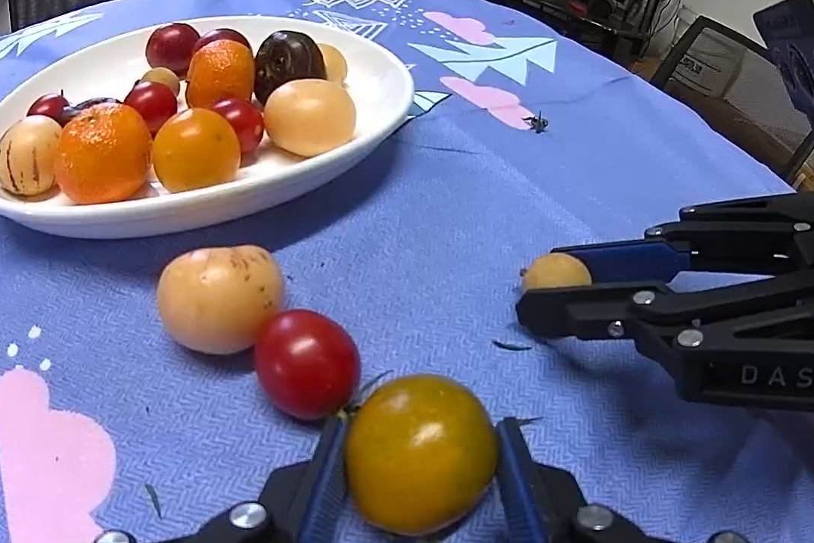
Prompt: To keep the dark red apple seen at [169, 45] from colliding with the small red tomato seen at [308, 363], which sideways direction in the image should it not be moved, right or left?
Response: right

Prompt: If you average the pixel positions of the dark red apple seen at [169, 45] and the small red tomato seen at [308, 363], is the result to the right or left of the small red tomato seen at [308, 363]?
Response: left

Prompt: Treated as a south-up map, would the small red tomato seen at [308, 363] lie to the north of the dark red apple seen at [169, 45]?
Response: yes

